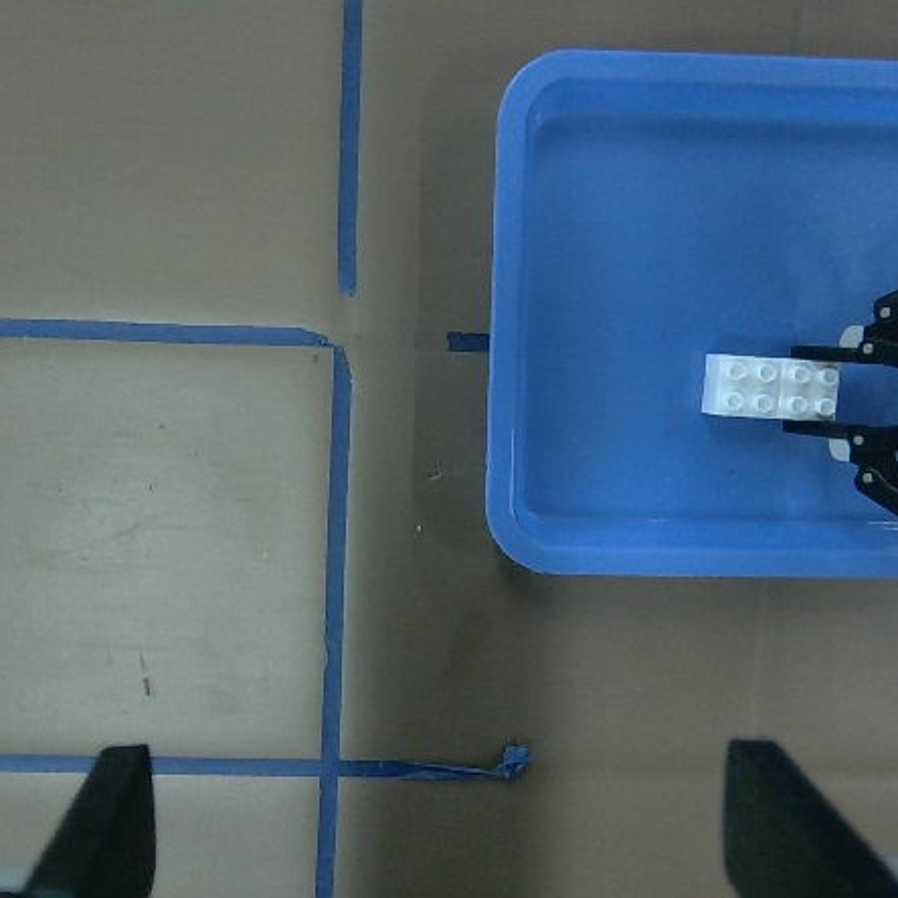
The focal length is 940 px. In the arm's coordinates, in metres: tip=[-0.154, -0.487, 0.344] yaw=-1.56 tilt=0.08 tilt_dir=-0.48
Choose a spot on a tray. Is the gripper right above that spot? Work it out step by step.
Tray: pixel (696, 205)
Spot straight below the gripper: (374, 497)
Offset right in the image ~ 0.176 m
Offset up in the image ~ 0.155 m
Image right, in the arm's axes = (cos(yaw), sin(yaw)) = (cos(-1.56), sin(-1.56)) = (0.011, -1.000)
Image up, in the arm's axes = (-sin(yaw), cos(yaw)) = (1.000, 0.011)
Move = offset right * image right + offset up * image up = 0.176 * (0.011, -1.000) + 0.155 * (1.000, 0.011) = (0.157, -0.174) m
Goal = tip + move = (-0.154, -0.487) + (0.157, -0.174) = (0.003, -0.661) m
Distance to move = sqrt(0.157**2 + (-0.174)**2) = 0.234 m
Lined up (within 0.02 m)? 0.234 >= 0.02, so no
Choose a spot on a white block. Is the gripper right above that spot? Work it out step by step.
White block: pixel (755, 387)
Spot straight below the gripper: (374, 497)
Offset right in the image ~ 0.200 m
Offset up in the image ~ 0.057 m
Image right, in the arm's axes = (cos(yaw), sin(yaw)) = (cos(-1.56), sin(-1.56)) = (0.011, -1.000)
Image up, in the arm's axes = (-sin(yaw), cos(yaw)) = (1.000, 0.011)
Move = offset right * image right + offset up * image up = 0.200 * (0.011, -1.000) + 0.057 * (1.000, 0.011) = (0.059, -0.199) m
Goal = tip + move = (-0.154, -0.487) + (0.059, -0.199) = (-0.095, -0.686) m
Distance to move = sqrt(0.059**2 + (-0.199)**2) = 0.208 m
Lined up (within 0.02 m)? 0.208 >= 0.02, so no
